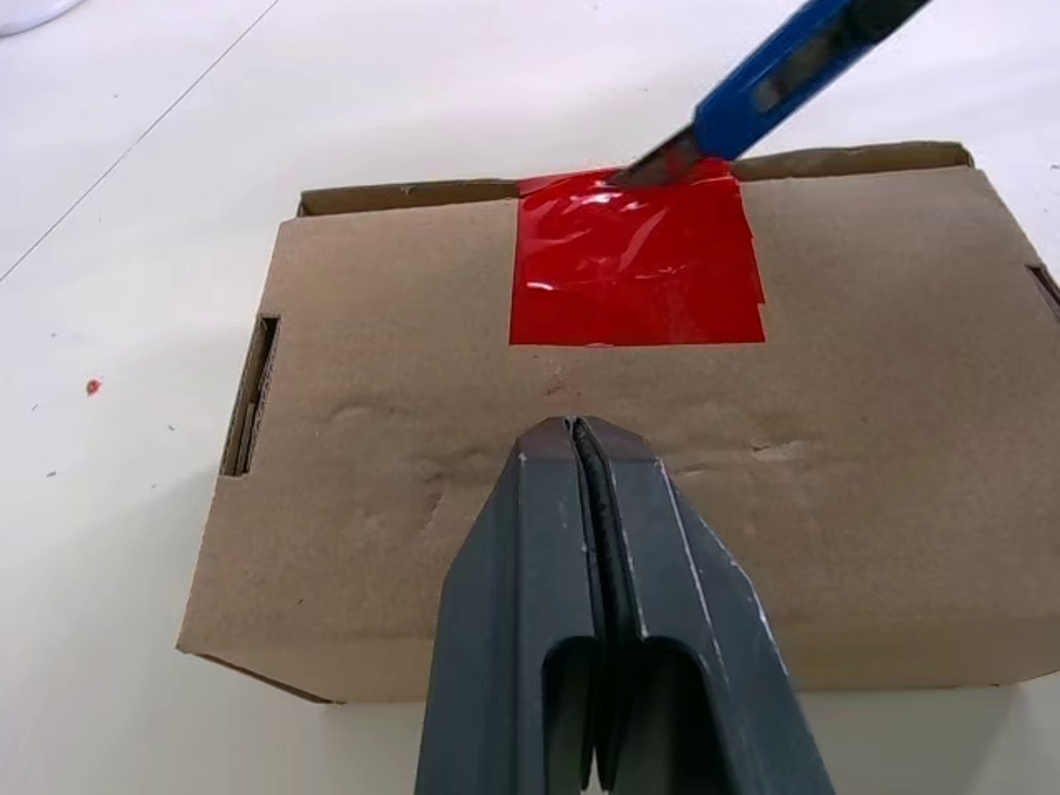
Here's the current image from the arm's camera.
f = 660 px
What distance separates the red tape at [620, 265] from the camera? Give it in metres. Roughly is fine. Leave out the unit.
0.12
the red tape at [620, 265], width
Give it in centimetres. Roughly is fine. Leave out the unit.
5
